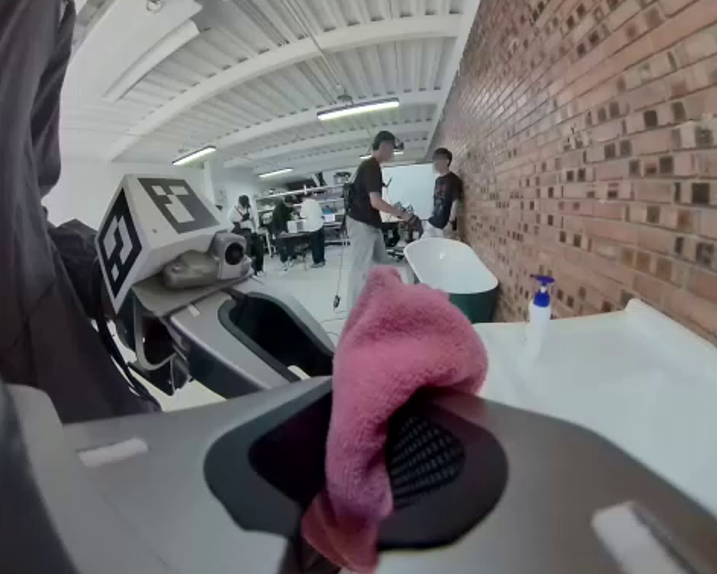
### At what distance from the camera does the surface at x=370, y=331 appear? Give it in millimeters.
88 millimeters

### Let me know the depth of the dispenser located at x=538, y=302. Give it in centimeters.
37.6 centimeters

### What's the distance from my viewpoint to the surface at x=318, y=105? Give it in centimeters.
330.7 centimeters

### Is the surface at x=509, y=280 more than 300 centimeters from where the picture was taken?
no

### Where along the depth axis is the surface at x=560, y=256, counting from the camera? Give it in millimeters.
780 millimeters

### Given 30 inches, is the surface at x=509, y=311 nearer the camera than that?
no

